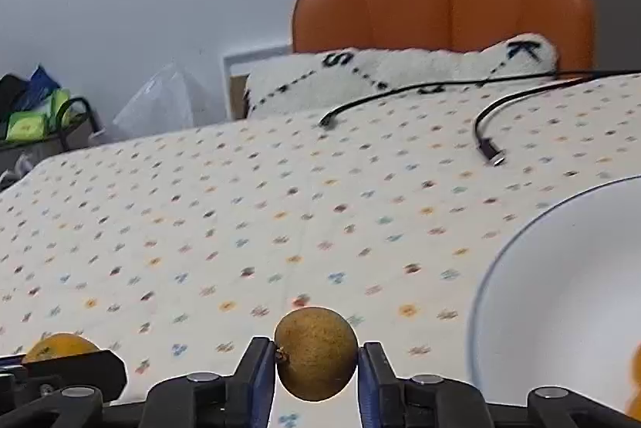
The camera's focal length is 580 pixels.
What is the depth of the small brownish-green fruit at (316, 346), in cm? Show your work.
Physical span: about 2.2 cm
Edges: (312, 307), (322, 400)
Span in pixels = sqrt((322 - 312)^2 + (400 - 307)^2) = 94 px
Depth = focal length * physical span / span in pixels = 580 * 2.2 / 94 = 13.6 cm
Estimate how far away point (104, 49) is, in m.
1.75
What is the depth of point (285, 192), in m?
0.38
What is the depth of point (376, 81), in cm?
79.4
